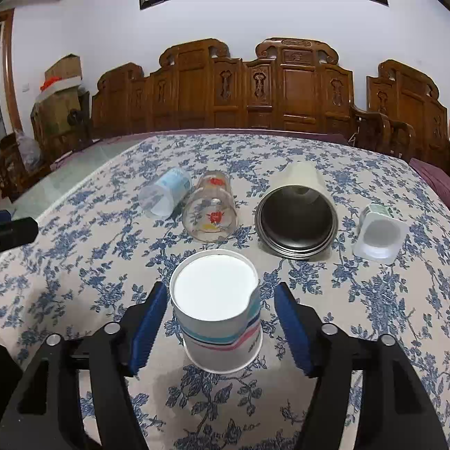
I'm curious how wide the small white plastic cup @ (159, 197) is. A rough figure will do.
roughly 5 cm
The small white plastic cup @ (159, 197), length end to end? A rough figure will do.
roughly 9 cm
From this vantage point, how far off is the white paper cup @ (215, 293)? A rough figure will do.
roughly 12 cm
